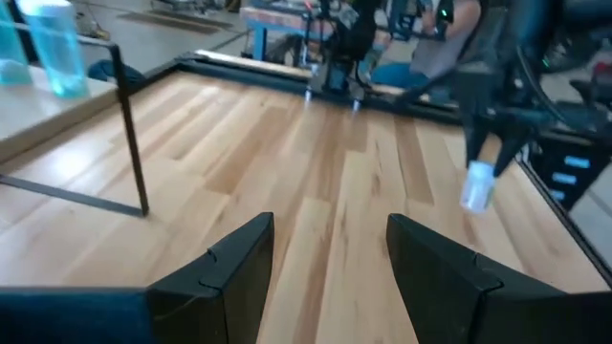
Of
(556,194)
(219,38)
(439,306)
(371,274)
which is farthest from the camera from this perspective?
(219,38)

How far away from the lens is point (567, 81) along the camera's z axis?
0.306 meters

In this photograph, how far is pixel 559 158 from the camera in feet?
2.152

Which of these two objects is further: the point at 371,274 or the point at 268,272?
the point at 371,274

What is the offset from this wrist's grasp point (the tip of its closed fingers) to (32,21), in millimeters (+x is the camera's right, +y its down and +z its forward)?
(-186, -117, 87)

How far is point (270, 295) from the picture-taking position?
282 mm

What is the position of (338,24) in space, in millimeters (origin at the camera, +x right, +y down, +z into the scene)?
(59, -293, 601)

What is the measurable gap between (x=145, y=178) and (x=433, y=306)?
15.49 inches

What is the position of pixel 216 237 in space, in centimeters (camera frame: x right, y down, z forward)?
(-9.7, 6.7, 32.9)

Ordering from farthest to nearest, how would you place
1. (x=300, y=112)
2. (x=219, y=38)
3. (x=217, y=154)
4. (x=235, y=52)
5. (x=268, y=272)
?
(x=219, y=38) → (x=235, y=52) → (x=300, y=112) → (x=217, y=154) → (x=268, y=272)

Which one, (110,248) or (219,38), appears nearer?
(110,248)

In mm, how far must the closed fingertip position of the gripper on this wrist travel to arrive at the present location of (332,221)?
268

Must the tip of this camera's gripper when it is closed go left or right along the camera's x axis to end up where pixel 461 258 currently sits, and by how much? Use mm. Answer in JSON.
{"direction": "right", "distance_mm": 26}

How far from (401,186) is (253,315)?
1.331 feet

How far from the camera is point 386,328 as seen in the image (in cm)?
27.1

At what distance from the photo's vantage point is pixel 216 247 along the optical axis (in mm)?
76

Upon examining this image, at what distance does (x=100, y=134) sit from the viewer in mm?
455

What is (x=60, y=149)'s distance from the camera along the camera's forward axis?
412 mm

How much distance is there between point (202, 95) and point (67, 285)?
1.444 ft

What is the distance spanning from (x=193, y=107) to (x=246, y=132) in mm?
130

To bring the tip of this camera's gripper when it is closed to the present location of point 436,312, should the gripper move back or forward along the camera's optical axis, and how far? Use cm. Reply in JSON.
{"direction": "back", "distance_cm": 3.4}

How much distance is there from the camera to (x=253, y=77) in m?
0.706

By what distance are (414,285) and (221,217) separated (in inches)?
11.73

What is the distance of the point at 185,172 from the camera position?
0.411 m

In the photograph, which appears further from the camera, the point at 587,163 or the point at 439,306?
the point at 587,163

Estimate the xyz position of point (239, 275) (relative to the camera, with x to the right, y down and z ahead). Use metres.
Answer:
(-0.014, 0.021, 0.065)

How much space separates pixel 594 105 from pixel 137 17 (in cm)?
517.2
